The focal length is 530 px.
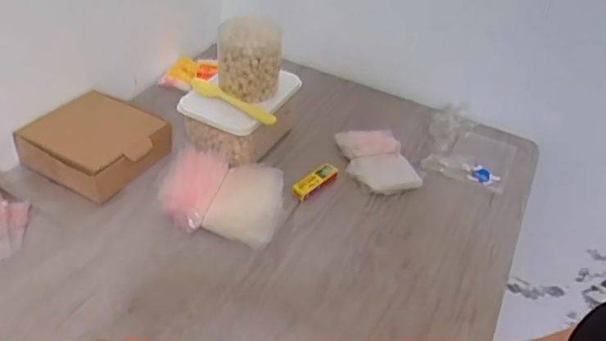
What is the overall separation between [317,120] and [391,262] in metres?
0.49

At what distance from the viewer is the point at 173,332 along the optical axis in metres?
0.64

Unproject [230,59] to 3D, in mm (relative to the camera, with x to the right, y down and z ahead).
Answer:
(-112, -171, 820)

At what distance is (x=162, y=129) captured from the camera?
32.48 inches

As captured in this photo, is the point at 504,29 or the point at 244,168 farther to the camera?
the point at 504,29

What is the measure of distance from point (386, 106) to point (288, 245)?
504 mm

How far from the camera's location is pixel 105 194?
765 mm

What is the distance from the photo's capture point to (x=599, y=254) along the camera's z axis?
1.19 meters

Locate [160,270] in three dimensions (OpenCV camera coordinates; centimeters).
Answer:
(-18.9, 13.1, 70.4)

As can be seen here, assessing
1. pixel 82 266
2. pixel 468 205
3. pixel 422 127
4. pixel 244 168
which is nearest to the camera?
pixel 82 266

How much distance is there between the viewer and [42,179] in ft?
2.60

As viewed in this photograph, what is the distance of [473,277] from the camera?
0.76 metres

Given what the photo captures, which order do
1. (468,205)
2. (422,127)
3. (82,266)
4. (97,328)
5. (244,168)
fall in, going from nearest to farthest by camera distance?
(97,328), (82,266), (244,168), (468,205), (422,127)

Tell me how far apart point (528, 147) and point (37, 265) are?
0.88 metres

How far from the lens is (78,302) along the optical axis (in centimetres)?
65.5

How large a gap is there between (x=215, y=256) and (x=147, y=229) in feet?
0.36

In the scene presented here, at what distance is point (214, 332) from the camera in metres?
0.65

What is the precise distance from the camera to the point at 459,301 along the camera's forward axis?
728 millimetres

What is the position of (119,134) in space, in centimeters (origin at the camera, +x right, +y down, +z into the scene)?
(-26.8, -5.2, 78.0)

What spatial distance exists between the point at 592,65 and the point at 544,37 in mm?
126

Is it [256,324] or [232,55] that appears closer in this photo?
[256,324]

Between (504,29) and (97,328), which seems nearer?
(97,328)

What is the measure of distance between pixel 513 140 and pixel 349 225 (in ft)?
1.46
